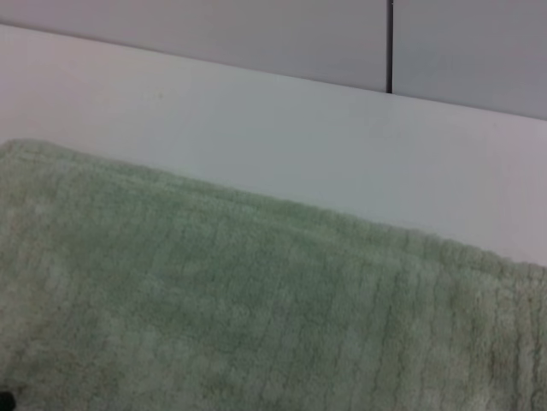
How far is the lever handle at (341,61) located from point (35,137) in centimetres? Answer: Not found
